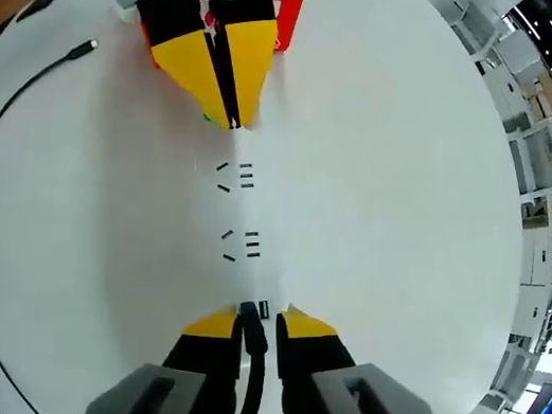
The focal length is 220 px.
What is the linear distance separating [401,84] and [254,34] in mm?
199

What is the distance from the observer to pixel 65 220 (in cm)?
10.5

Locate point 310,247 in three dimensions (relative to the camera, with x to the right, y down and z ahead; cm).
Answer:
(2.3, 2.6, 14.1)

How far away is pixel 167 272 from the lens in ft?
0.394

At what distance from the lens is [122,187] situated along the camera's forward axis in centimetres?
11.9

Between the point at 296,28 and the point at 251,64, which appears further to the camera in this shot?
the point at 296,28

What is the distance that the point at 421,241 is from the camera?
0.539 ft

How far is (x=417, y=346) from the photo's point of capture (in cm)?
15.6

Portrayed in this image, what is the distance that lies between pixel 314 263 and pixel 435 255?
0.427ft

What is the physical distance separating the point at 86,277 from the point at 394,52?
14.67 inches

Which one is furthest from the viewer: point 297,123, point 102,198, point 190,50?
point 297,123

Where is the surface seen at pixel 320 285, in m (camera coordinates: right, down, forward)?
(0.030, 0.052, 0.140)

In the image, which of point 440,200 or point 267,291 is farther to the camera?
point 440,200

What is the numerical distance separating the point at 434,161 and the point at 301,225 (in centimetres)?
16.1

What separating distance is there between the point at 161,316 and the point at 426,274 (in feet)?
0.701

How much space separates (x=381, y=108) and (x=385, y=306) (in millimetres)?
167

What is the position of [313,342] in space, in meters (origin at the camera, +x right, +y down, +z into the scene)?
(0.015, 0.050, 0.072)

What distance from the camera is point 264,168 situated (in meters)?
0.141

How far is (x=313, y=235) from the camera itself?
142 millimetres

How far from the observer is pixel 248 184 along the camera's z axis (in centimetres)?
13.7

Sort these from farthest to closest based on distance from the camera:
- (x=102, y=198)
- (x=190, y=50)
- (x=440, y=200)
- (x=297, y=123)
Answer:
(x=440, y=200)
(x=297, y=123)
(x=102, y=198)
(x=190, y=50)

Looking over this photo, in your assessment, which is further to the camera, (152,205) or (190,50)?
(152,205)

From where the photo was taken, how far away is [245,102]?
0.275 feet
